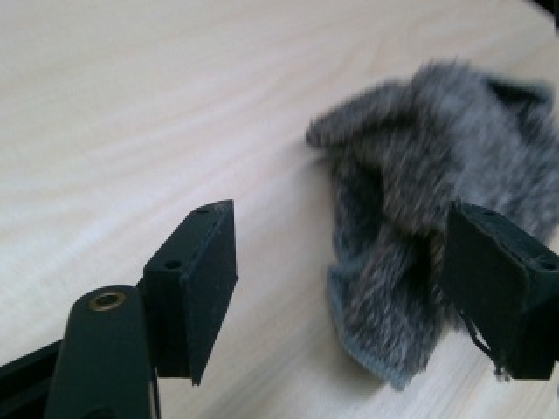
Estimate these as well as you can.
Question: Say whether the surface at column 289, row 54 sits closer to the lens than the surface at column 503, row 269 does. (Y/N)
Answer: N

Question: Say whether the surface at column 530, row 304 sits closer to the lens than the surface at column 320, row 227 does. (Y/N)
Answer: Y

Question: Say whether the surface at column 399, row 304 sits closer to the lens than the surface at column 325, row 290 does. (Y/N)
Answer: Y

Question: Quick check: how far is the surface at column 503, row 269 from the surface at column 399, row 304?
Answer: 8.0 centimetres

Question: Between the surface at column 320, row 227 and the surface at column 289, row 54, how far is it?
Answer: 13.5 centimetres

